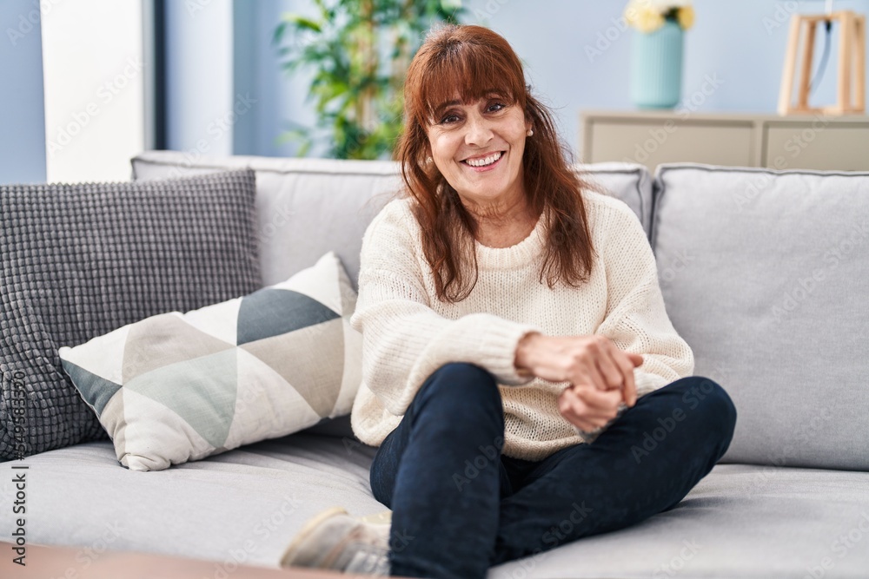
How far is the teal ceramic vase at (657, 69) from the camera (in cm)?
297.3
